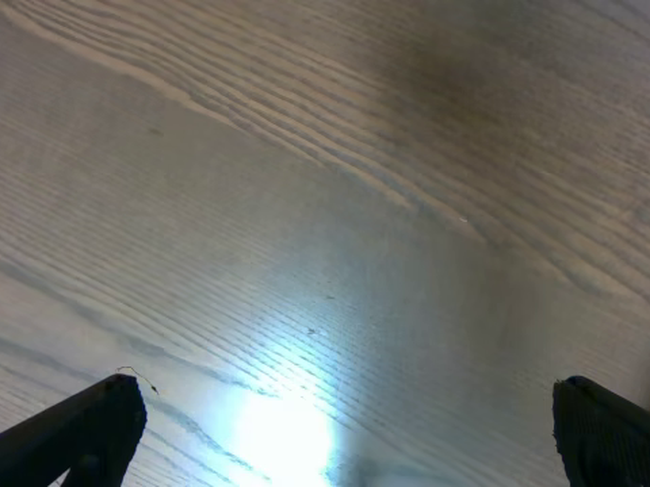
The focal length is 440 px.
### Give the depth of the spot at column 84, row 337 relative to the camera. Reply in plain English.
Depth: 36.9 cm.

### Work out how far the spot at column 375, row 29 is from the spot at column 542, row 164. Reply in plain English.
Around 16.8 cm, point to point.

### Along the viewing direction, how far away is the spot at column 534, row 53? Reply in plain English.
About 33.5 cm.

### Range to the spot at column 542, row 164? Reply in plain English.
I'd estimate 33.6 cm.

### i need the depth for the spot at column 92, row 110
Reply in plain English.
Depth: 36.6 cm.

